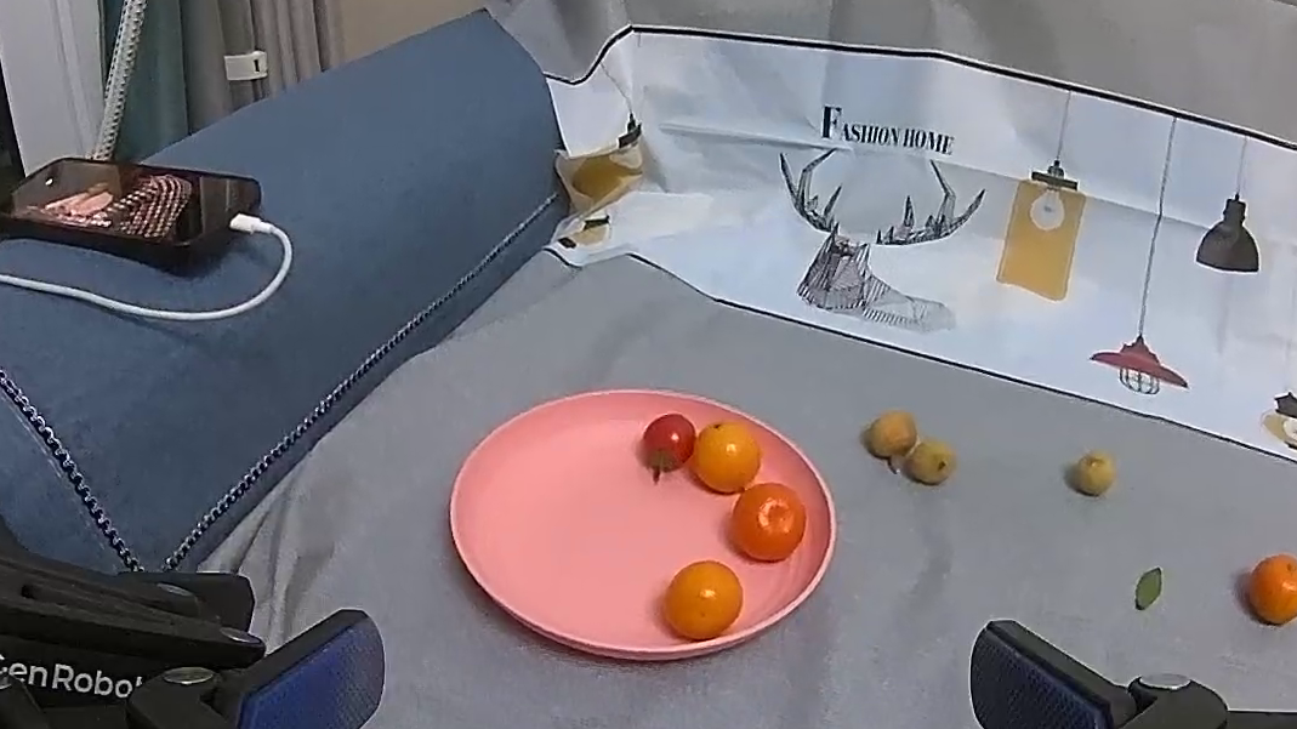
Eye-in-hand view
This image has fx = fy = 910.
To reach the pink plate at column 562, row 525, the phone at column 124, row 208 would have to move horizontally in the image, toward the right.
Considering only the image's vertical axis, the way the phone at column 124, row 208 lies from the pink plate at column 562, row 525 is up.
